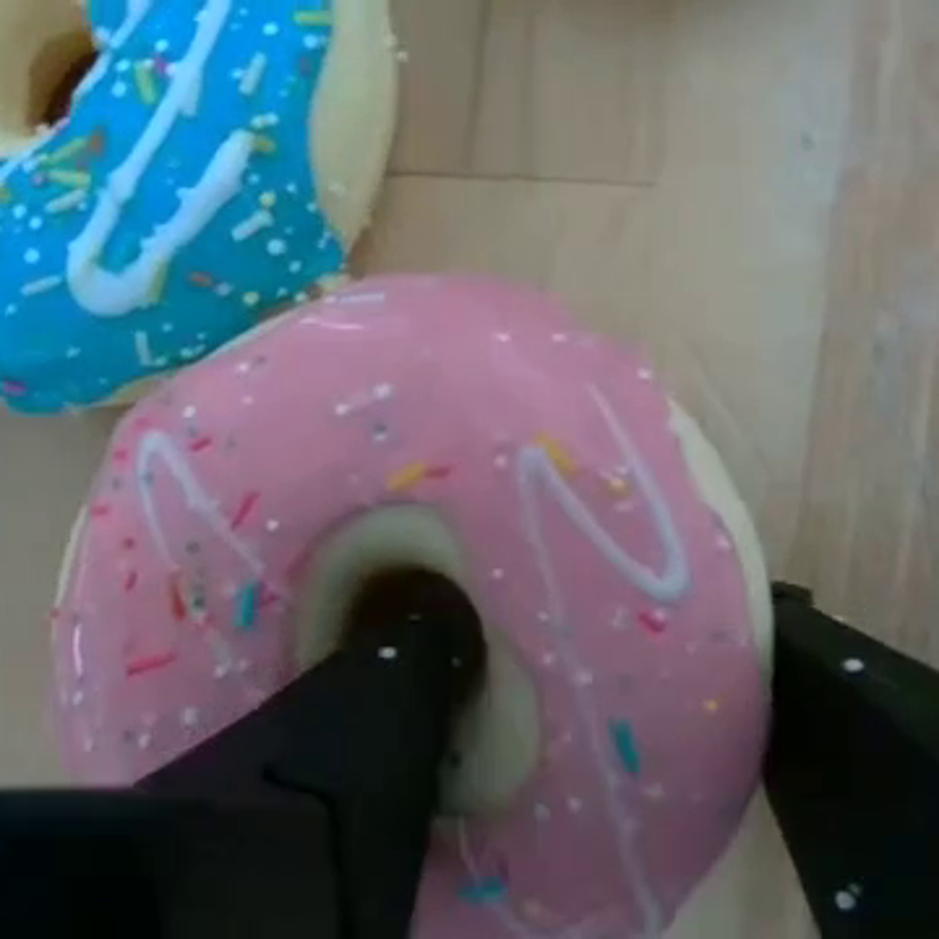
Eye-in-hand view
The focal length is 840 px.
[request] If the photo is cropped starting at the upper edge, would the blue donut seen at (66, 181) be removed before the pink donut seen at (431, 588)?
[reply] yes
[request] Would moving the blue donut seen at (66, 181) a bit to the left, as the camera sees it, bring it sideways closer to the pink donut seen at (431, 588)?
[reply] no
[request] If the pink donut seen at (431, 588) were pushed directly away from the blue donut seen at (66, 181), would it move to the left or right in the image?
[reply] right
